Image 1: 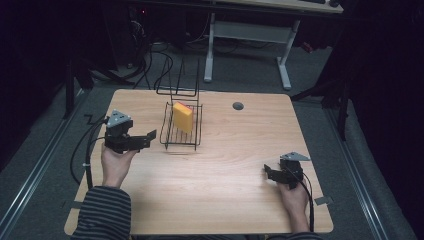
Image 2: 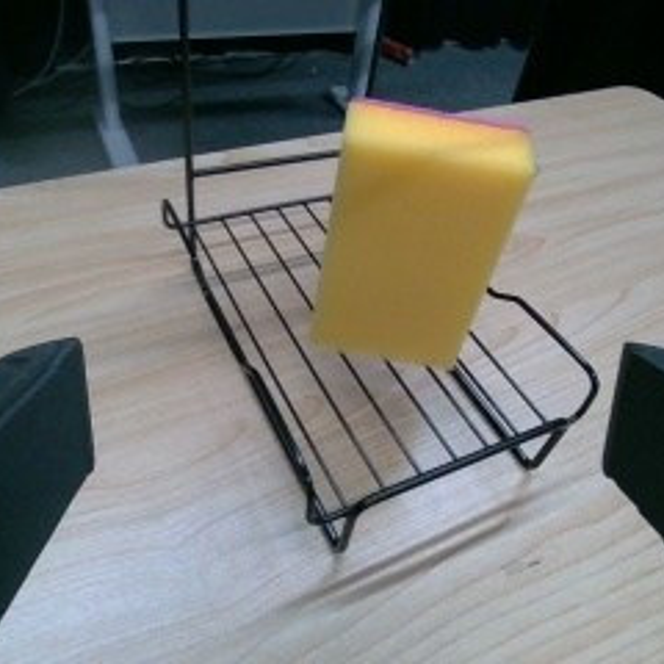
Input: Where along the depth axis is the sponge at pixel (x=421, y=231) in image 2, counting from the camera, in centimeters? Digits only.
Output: 22.9
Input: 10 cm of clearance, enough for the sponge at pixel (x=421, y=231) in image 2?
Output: Yes.
